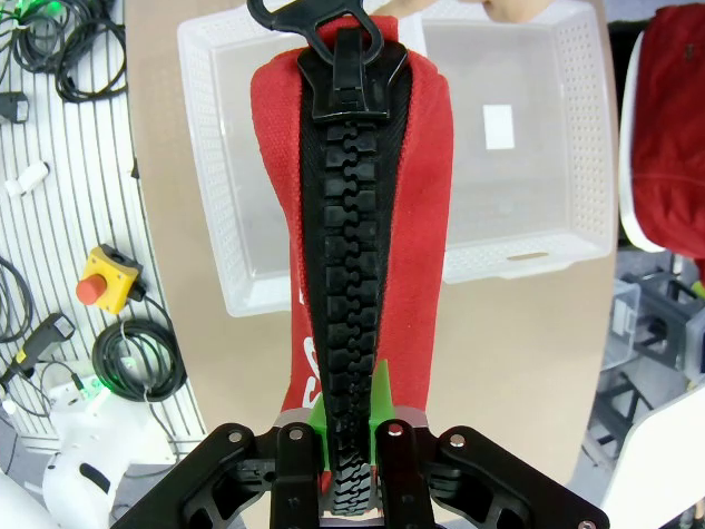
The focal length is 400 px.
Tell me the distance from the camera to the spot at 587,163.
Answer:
It's about 406 millimetres away.
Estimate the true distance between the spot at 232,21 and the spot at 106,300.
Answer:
Approximately 419 millimetres.
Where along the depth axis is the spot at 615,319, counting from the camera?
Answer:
Approximately 1515 millimetres.
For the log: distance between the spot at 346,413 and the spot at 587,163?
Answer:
Straight line: 438 millimetres.
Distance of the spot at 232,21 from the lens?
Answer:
Its depth is about 311 millimetres.
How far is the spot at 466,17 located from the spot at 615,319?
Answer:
Looks like 1628 millimetres.
